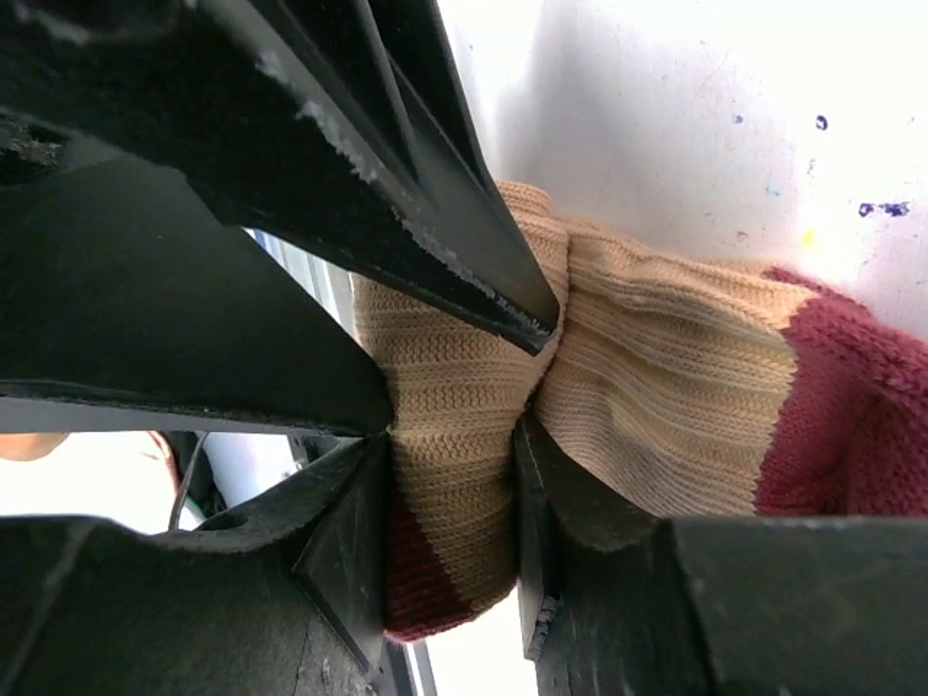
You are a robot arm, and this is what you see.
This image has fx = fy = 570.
<question>How far are the pincers' tips from the tan knit sock seen at x=461, y=383? Answer in centimetres. Digits only.</question>
<answer>3.7</answer>
